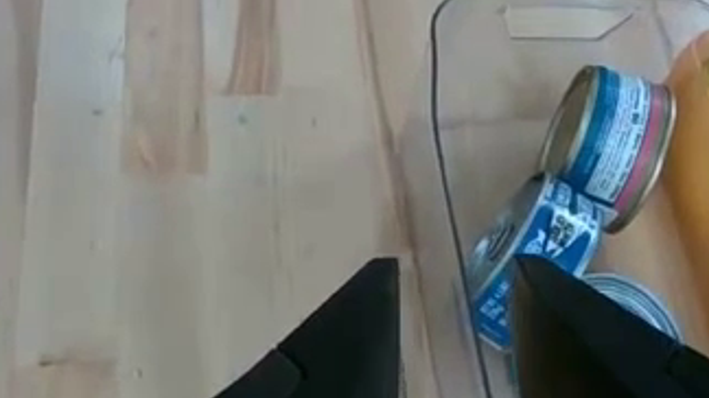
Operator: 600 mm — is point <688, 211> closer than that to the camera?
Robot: Yes
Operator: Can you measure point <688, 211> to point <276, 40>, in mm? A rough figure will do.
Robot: 263 mm
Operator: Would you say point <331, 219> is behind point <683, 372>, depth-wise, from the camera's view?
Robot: Yes
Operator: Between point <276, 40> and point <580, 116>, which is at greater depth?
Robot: Point <276, 40>
